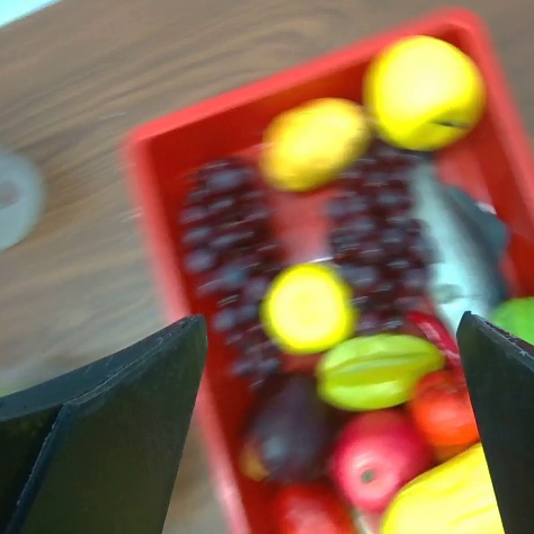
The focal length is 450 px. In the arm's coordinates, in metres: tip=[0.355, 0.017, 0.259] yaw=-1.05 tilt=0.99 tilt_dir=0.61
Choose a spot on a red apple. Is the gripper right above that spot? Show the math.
Red apple: at (382, 452)
Spot straight below the gripper: (367, 321)
Error right in the picture ~ 0.011 m
Error up in the picture ~ -0.094 m
Picture right, in the arm's axes = (cos(yaw), sin(yaw)) = (cos(-1.05), sin(-1.05)) = (0.498, -0.867)
Picture up, in the arm's axes = (-sin(yaw), cos(yaw)) = (0.867, 0.498)
Move = error right * picture right + error up * picture up = 0.011 * (0.498, -0.867) + (-0.094) * (0.867, 0.498) = (-0.076, -0.056) m
Target = tip + move = (0.355, 0.017) + (-0.076, -0.056) = (0.279, -0.039) m
Distance to move = sqrt((-0.076)**2 + (-0.056)**2) = 0.094 m
Lined up (within 0.02 m)? 0.094 >= 0.02, so no
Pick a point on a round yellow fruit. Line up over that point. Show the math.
Round yellow fruit: at (424, 94)
Spot straight below the gripper: (367, 321)
Error right in the picture ~ 0.045 m
Error up in the picture ~ 0.160 m
Picture right, in the arm's axes = (cos(yaw), sin(yaw)) = (cos(-1.05), sin(-1.05)) = (0.498, -0.867)
Picture up, in the arm's axes = (-sin(yaw), cos(yaw)) = (0.867, 0.498)
Move = error right * picture right + error up * picture up = 0.045 * (0.498, -0.867) + 0.160 * (0.867, 0.498) = (0.161, 0.041) m
Target = tip + move = (0.355, 0.017) + (0.161, 0.041) = (0.516, 0.058) m
Distance to move = sqrt(0.161**2 + 0.041**2) = 0.166 m
Already lined up (within 0.02 m)? 0.166 >= 0.02, so no
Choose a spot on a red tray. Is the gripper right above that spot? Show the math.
Red tray: at (491, 162)
Spot straight below the gripper: (367, 321)
Error right in the picture ~ 0.100 m
Error up in the picture ~ 0.127 m
Picture right, in the arm's axes = (cos(yaw), sin(yaw)) = (cos(-1.05), sin(-1.05)) = (0.498, -0.867)
Picture up, in the arm's axes = (-sin(yaw), cos(yaw)) = (0.867, 0.498)
Move = error right * picture right + error up * picture up = 0.100 * (0.498, -0.867) + 0.127 * (0.867, 0.498) = (0.160, -0.023) m
Target = tip + move = (0.355, 0.017) + (0.160, -0.023) = (0.515, -0.006) m
Distance to move = sqrt(0.160**2 + (-0.023)**2) = 0.162 m
Lined up (within 0.02 m)? 0.162 >= 0.02, so no
